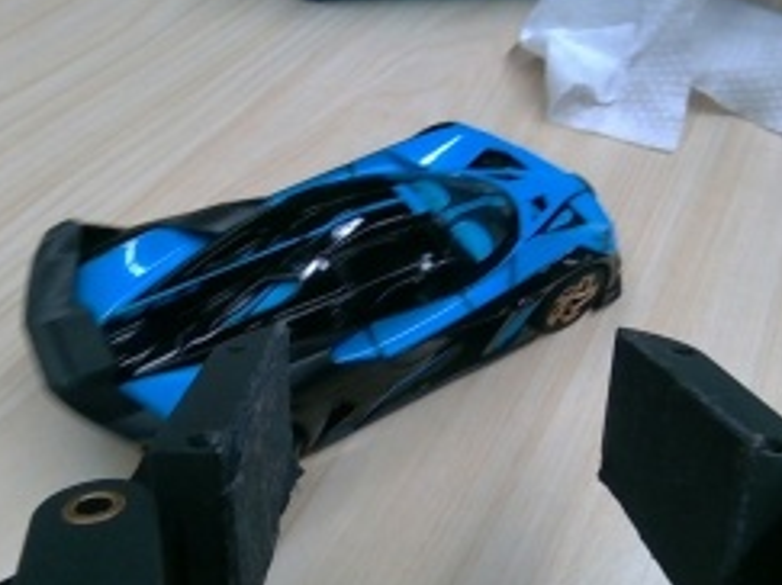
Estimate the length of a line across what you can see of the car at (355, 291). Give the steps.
True size ≈ 14.1 cm
Edges: (46, 372), (612, 225)
Apparent size = sqrt((612 - 46)^2 + (372 - 225)^2) = 585 px
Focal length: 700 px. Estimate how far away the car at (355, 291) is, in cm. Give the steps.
Distance = focal length * true size / apparent size = 700 * 14.1 / 585 = 16.9 cm
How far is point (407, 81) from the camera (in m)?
0.262
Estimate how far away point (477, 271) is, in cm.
17.0
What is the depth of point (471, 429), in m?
0.169
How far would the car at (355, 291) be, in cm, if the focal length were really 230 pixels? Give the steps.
Distance = focal length * true size / apparent size = 230 * 14.1 / 585 = 5.5 cm
